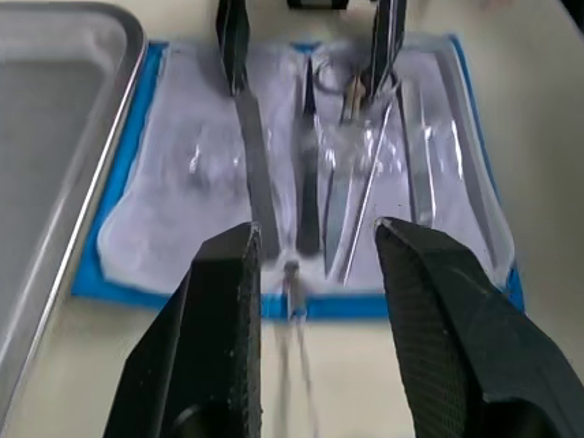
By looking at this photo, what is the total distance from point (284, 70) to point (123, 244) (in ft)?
0.44

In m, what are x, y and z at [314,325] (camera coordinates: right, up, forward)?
(0.009, -0.042, 0.216)

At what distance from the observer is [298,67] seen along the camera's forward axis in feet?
0.96

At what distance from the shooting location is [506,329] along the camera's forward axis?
0.221 ft

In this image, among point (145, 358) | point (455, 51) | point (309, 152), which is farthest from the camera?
point (455, 51)

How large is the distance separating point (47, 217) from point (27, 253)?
0.02 metres

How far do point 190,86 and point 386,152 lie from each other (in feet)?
0.35

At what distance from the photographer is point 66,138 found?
277 mm

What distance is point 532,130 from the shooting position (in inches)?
10.61

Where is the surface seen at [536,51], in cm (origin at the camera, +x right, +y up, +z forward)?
(14.0, 9.6, 30.2)

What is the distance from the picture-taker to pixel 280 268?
0.23m

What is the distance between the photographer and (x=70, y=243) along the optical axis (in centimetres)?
23.3

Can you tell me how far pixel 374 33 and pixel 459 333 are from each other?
0.818ft

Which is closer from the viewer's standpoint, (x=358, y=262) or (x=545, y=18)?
(x=358, y=262)

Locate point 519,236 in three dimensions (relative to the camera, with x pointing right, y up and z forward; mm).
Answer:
(99, -7, 237)

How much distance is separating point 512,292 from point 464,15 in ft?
0.61

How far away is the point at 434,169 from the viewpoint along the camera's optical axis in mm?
252

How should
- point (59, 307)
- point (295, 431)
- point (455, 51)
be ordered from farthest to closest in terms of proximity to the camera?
point (455, 51) > point (59, 307) > point (295, 431)

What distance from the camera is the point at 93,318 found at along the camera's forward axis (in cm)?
22.0

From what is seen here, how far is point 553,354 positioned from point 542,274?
7.02 inches

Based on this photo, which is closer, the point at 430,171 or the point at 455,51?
the point at 430,171

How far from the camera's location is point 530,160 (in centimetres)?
26.0

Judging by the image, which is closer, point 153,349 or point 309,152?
point 153,349
